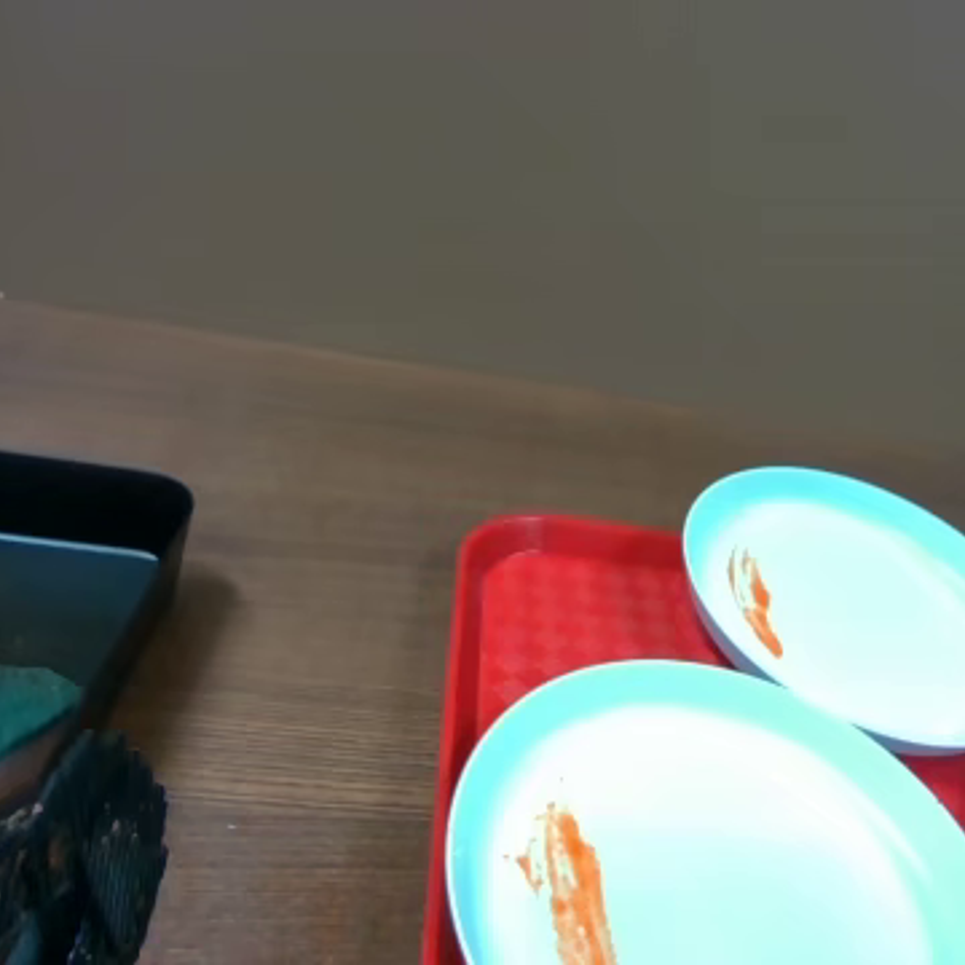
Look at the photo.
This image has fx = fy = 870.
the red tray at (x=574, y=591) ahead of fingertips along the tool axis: 28.0cm
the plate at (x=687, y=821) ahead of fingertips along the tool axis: 15.5cm
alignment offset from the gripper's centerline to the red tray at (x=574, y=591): left: 0.8cm, down: 15.6cm
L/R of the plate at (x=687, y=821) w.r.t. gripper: right
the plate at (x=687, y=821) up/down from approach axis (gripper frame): down: 17.2cm
